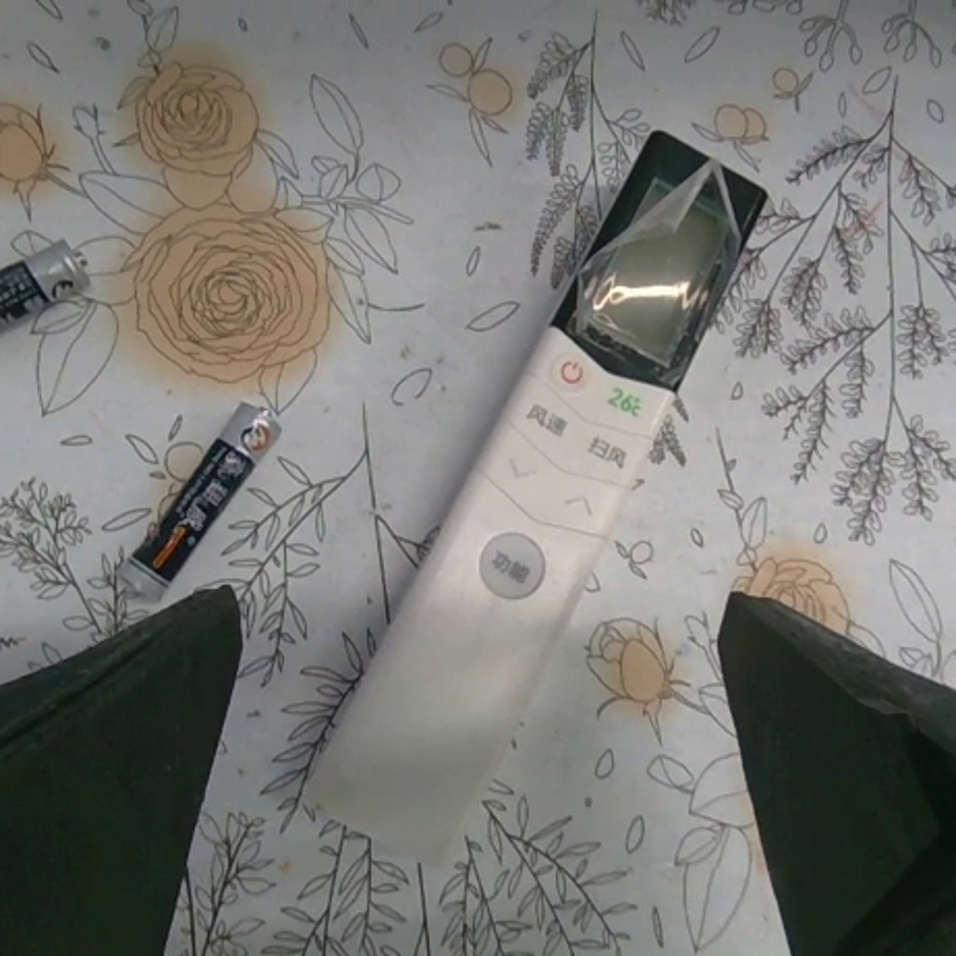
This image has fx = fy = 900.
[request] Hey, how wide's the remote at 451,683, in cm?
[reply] Approximately 2.8 centimeters.
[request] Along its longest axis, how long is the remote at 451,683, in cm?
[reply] Roughly 14.8 centimeters.
